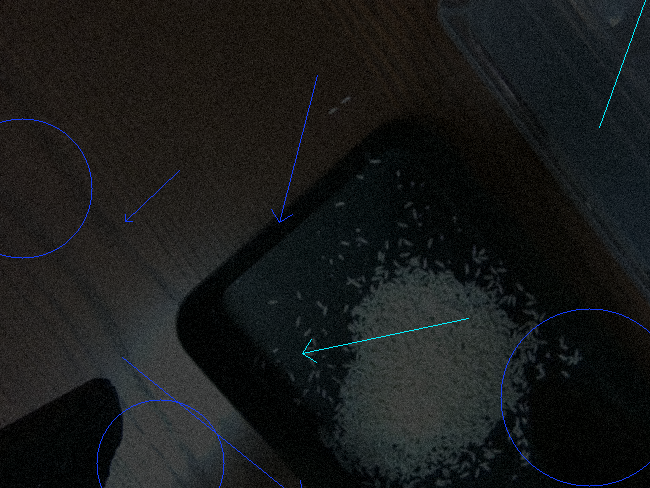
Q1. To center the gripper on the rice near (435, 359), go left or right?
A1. Should be right.

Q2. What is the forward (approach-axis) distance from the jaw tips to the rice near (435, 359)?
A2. Estimated 0.152 m.

